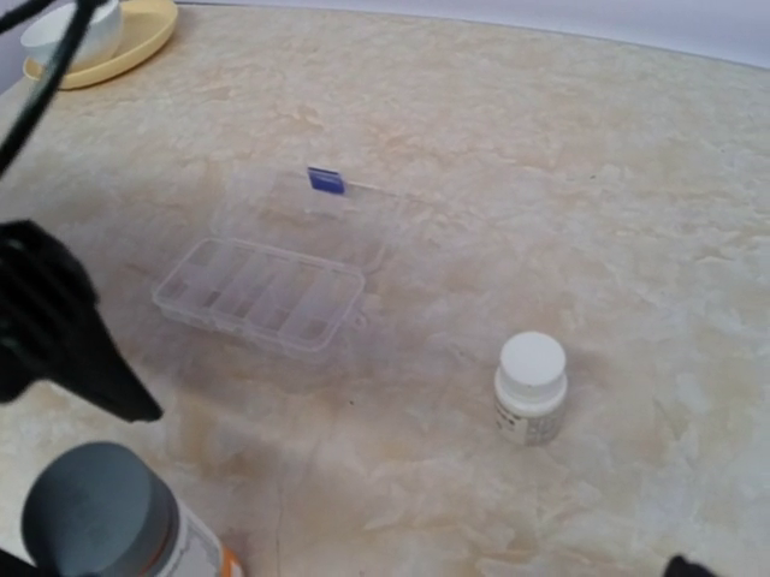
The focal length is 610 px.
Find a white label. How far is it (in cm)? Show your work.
Pixel: (522, 429)
Opposite edges: (497, 422), (560, 424)
Size in the image = sqrt((560 - 497)^2 + (424 - 422)^2) = 63 px
Real size: about 3.1 cm
Distance from the camera = focal length * real size / size in the image = 610 * 3.1 / 63 = 30.0 cm
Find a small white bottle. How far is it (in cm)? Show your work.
Pixel: (531, 379)
Opposite edges: (495, 388), (566, 388)
Size in the image = 566 - 495 = 71 px
Real size: about 3.2 cm
Distance from the camera = focal length * real size / size in the image = 610 * 3.2 / 71 = 27.5 cm
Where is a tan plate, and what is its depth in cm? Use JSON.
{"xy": [148, 18], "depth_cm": 71.3}
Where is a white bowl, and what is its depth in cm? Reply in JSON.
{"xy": [41, 39], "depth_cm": 62.4}
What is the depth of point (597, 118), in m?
0.469
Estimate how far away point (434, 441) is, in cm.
30.8
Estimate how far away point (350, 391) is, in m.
0.335
